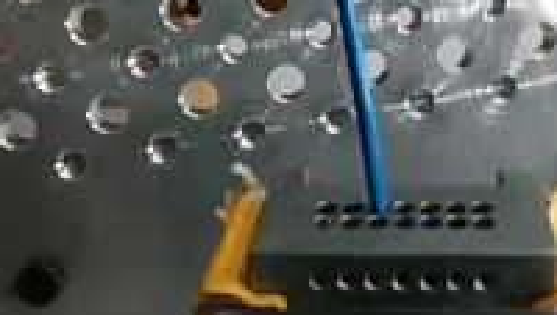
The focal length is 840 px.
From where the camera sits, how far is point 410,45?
0.19m

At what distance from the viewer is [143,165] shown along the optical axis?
0.646ft

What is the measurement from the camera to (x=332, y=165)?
0.20 metres

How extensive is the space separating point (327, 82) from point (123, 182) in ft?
0.17

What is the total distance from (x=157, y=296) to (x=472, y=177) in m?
0.08

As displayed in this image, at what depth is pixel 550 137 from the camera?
0.641 feet

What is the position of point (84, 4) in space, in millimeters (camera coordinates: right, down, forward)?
(-42, -34, 189)

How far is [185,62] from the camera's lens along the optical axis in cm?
19.2

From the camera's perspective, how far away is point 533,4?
18.8 centimetres

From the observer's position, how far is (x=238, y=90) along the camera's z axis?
0.633ft

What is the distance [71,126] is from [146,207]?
25mm

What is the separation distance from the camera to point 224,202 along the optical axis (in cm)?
19.9

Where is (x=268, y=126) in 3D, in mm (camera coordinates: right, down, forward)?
(-2, -7, 195)

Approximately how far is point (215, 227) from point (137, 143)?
0.03 metres

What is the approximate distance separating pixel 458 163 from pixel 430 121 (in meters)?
0.01

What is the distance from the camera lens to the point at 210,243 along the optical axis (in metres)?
0.20

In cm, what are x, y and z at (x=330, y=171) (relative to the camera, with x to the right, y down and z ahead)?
(1.2, 0.3, 19.7)

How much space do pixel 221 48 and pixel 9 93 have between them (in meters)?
0.05
